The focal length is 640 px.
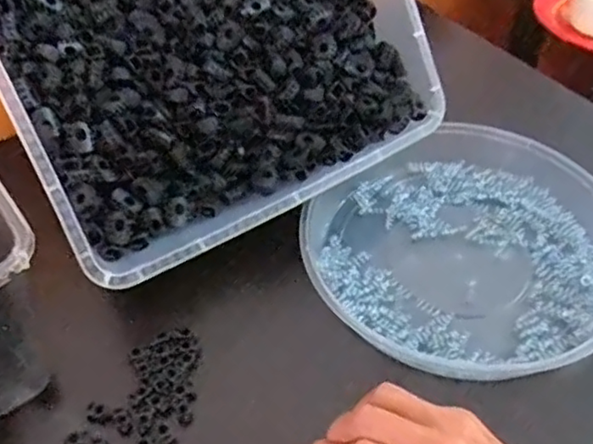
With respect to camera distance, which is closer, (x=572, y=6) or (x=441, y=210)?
(x=441, y=210)

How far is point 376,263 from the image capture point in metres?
0.48

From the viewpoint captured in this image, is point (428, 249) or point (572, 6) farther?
point (572, 6)

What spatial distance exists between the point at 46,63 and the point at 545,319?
38.4cm

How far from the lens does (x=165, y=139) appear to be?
449mm

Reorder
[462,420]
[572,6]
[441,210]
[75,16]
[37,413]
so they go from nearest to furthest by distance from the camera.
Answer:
[462,420] < [37,413] < [75,16] < [441,210] < [572,6]

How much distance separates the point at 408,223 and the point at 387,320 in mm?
98

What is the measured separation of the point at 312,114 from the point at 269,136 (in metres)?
0.04

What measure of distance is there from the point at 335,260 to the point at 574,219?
0.20 meters

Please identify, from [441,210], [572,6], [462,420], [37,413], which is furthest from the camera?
[572,6]

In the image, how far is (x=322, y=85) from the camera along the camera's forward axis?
478mm

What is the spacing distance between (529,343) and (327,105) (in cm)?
22.1

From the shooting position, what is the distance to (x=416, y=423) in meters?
0.31

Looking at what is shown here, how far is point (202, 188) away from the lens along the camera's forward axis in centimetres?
45.4

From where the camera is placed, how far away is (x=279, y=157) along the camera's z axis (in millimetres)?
469

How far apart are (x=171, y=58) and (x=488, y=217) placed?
0.27 metres

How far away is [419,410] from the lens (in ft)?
1.04

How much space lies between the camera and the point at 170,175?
447 millimetres

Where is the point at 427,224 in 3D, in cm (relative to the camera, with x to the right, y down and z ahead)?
(10.3, 0.2, 50.6)

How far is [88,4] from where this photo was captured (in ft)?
1.56

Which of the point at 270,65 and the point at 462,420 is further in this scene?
the point at 270,65

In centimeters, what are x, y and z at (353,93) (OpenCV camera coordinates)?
(4.3, -9.6, 48.1)

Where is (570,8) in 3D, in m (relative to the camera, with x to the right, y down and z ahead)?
(0.308, -0.240, 0.718)
